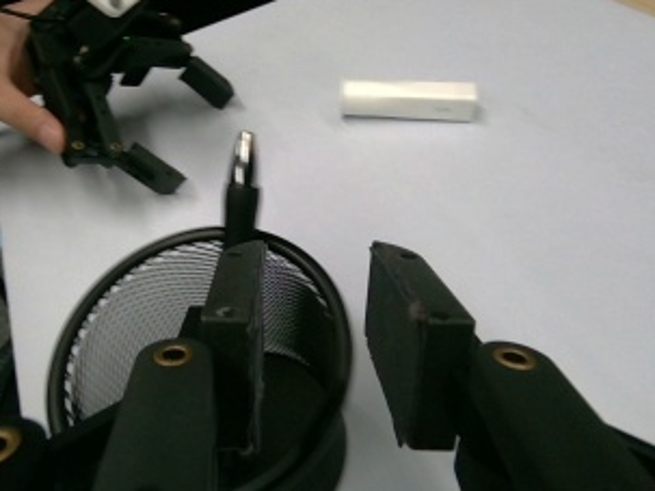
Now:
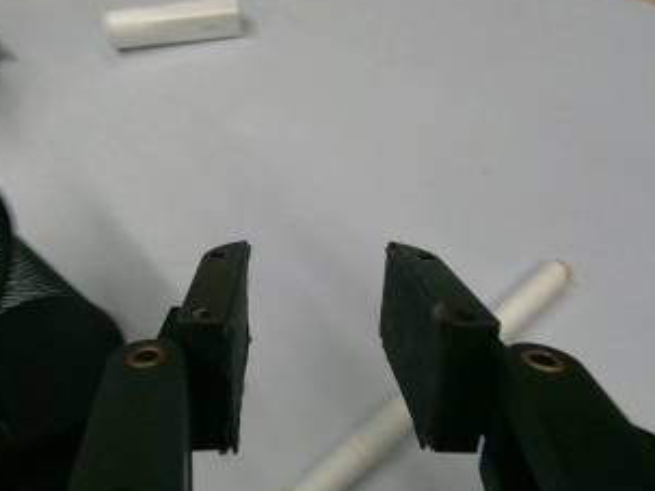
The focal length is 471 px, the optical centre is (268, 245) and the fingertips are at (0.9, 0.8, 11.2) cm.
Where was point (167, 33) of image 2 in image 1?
[397, 109]
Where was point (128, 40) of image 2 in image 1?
[357, 109]
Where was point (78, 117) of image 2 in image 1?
[302, 176]
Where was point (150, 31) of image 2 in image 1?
[381, 104]
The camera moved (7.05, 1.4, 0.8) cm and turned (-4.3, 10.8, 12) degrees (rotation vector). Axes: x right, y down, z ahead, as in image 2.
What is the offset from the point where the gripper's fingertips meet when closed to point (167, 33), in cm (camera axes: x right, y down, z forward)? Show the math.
Match in image 1: (397, 109)
Lens distortion: small
Without the rotation = (397, 109) rotated by (4.3, -10.8, -12) degrees = (274, 59)
Shift in x = 274 - 167 = 107 px
Pixels from centre = 274 - 268 = 6 px
Depth = (focal length * move right - pixels from centre * move ahead) / shift = (471 * 7.05 - 6 * 0.8) / 107 = (3320.55 - 4.8) / 107 = 3315.75 / 107 = 31.0 cm
Right of the camera ~ -6.7 cm
Down from the camera ~ -14.1 cm
From the fingertips = (right, down, depth) - fingertips = (-6.7, -14.1, 31.0) - (0.9, 0.8, 11.2) = (-7.6, -14.9, 19.8) cm
If I closed now, would that point be between the fingertips? no
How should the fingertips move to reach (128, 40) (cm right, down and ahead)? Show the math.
Match in image 1: (357, 109)
Lens distortion: small
Without the rotation = (357, 109) rotated by (4.3, -10.8, -12) degrees = (235, 65)
Shift in x = 235 - 128 = 107 px
Pixels from centre = 235 - 268 = -33 px
Depth = (focal length * move right - pixels from centre * move ahead) / shift = (471 * 7.05 - (-33) * 0.8) / 107 = (3320.55 - (-26.4)) / 107 = 3346.95 / 107 = 31.3 cm
Right of the camera ~ -9.4 cm
Down from the camera ~ -13.8 cm
From the fingertips = (right, down, depth) - fingertips = (-9.4, -13.8, 31.3) - (0.9, 0.8, 11.2) = (-10.3, -14.6, 20.1) cm
If I closed now, would that point be between the fingertips? no
